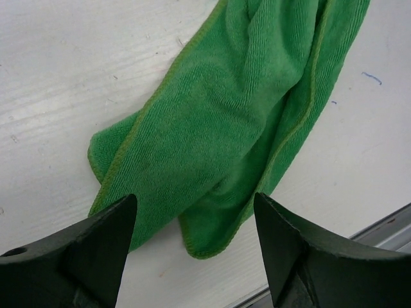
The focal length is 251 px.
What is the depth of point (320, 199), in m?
0.220
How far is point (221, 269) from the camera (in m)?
0.203
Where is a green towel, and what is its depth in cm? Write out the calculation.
Pixel: (237, 115)
Opposite edges: (173, 62), (292, 161)
Size in the image = sqrt((292 - 173)^2 + (161 - 62)^2) = 155 px
Physical size ≈ 11.4 cm
Depth = focal length * physical size / size in the image = 251 * 11.4 / 155 = 18.5 cm
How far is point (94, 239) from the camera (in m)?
0.092
